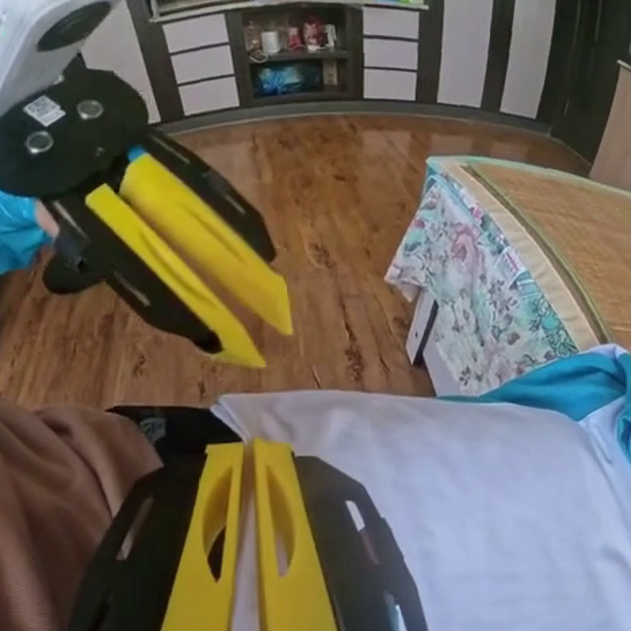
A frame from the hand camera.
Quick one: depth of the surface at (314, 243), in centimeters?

About 165.0 centimeters.

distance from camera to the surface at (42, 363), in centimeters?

Depth: 120.8 centimeters.

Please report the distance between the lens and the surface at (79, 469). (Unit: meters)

0.176 meters or so.

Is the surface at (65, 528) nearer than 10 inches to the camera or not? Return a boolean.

true

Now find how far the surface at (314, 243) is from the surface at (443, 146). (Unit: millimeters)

approx 1509 millimeters

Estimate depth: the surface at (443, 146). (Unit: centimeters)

252.3 centimeters from the camera.

